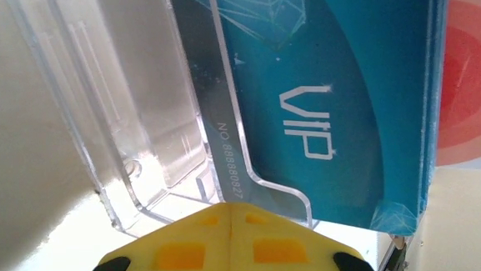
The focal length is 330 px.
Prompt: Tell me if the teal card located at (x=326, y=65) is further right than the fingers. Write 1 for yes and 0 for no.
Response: 1

